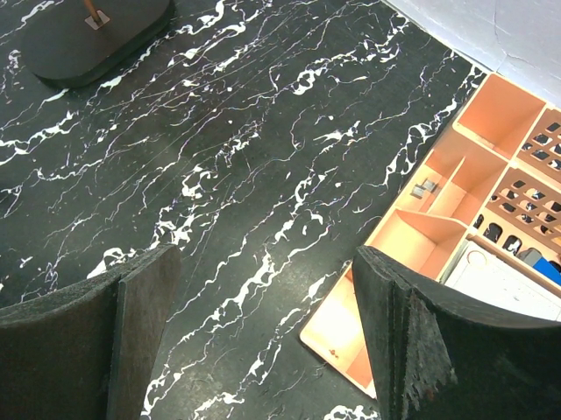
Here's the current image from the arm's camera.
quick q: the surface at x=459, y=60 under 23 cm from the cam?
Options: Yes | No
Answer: No
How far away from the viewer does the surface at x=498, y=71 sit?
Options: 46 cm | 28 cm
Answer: 46 cm
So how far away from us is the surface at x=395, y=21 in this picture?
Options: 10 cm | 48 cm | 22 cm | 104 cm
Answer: 48 cm
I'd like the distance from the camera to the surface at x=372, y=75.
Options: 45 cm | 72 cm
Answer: 45 cm
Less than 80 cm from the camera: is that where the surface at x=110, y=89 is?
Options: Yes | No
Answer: Yes
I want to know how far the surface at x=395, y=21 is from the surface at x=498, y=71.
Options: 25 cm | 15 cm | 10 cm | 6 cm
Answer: 15 cm
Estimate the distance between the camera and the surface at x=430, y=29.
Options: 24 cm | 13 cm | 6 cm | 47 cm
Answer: 47 cm
